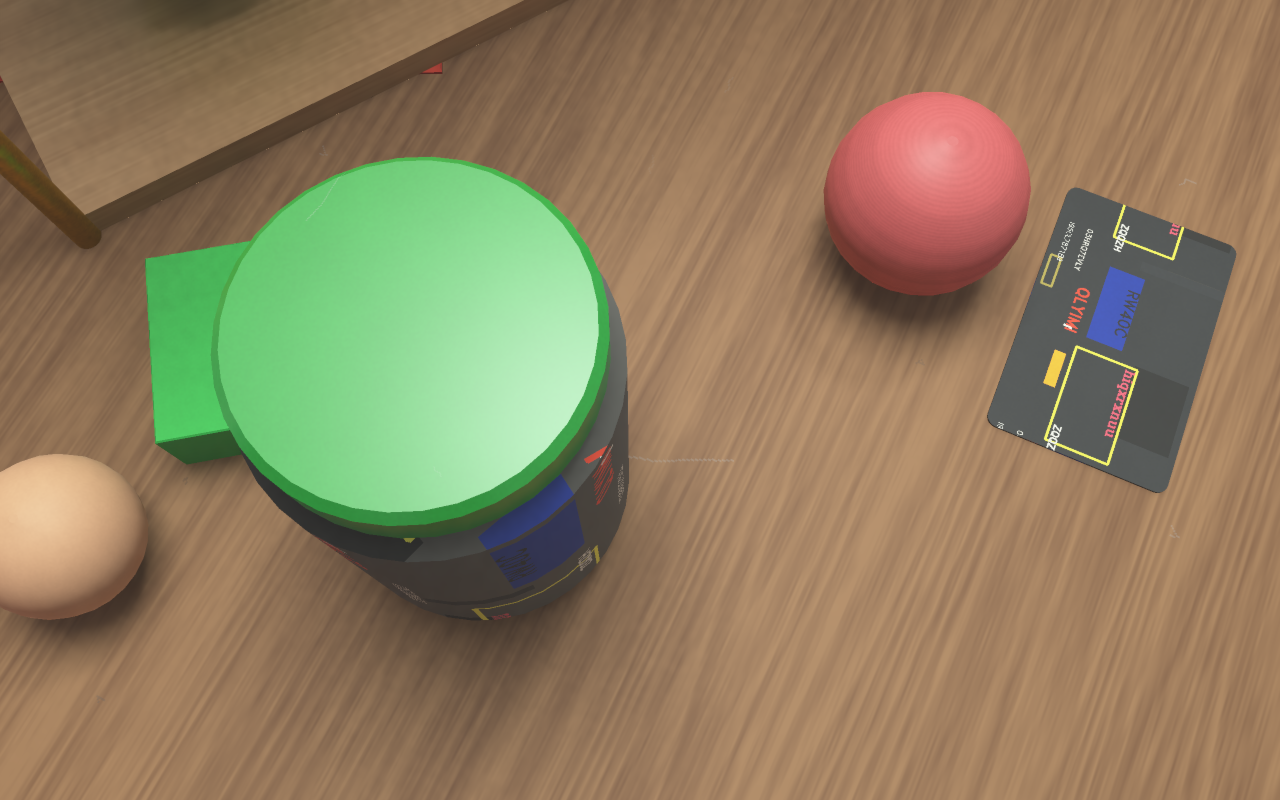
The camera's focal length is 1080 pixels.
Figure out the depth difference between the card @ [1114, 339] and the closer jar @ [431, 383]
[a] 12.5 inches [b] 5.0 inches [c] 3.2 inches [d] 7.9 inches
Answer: [b]
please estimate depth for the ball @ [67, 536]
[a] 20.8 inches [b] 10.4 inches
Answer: [b]
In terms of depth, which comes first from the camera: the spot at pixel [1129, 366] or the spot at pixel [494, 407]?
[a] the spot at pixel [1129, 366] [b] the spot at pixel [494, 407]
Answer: [b]
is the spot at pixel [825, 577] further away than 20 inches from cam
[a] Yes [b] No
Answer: [b]
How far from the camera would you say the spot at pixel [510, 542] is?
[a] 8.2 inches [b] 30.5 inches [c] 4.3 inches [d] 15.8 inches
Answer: [a]
